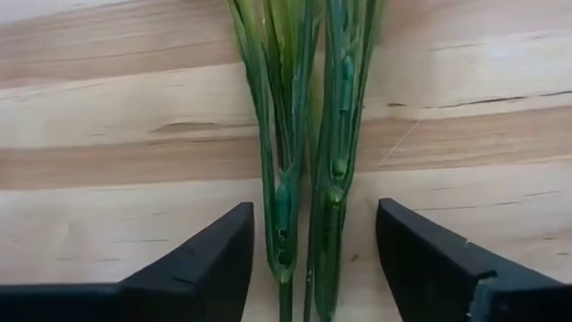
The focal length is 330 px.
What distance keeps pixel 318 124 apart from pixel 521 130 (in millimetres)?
63

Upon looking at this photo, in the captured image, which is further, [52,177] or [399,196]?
[52,177]

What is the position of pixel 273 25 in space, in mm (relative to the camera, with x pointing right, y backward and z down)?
(-4, -103, -43)

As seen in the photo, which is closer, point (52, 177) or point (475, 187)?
point (475, 187)

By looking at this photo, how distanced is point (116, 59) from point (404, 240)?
0.12 meters

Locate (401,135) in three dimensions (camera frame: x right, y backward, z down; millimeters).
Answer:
(36, -102, -8)

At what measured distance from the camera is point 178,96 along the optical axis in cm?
11.6

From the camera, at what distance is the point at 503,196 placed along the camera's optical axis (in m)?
0.10

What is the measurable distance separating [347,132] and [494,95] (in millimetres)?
48

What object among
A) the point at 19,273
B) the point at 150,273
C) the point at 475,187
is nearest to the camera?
the point at 150,273

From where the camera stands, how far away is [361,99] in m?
0.10

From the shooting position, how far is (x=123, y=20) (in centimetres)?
12.3

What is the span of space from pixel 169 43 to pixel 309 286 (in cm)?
9.7

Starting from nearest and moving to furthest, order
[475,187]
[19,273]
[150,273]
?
[150,273] → [475,187] → [19,273]

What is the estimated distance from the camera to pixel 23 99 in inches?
4.99

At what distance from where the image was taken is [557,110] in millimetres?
99

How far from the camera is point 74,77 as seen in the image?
12.4 cm

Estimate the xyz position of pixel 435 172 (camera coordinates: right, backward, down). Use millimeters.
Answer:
(47, -102, 4)

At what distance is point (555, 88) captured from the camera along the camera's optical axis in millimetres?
100

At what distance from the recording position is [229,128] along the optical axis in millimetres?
110

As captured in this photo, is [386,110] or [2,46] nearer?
[386,110]

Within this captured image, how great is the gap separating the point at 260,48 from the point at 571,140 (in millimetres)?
100
